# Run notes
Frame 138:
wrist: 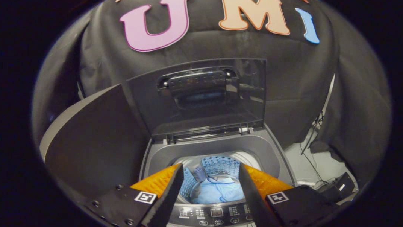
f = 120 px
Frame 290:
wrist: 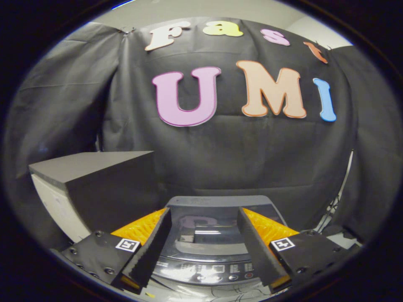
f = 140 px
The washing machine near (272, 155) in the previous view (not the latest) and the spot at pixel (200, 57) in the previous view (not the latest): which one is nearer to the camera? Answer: The washing machine near (272, 155) in the previous view (not the latest).
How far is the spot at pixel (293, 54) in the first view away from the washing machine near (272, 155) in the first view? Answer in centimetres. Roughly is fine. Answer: Roughly 49 cm.
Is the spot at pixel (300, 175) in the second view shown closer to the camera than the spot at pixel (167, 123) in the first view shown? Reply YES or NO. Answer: NO.
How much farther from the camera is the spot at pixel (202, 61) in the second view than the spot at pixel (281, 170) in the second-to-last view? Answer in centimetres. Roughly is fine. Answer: 29 cm.
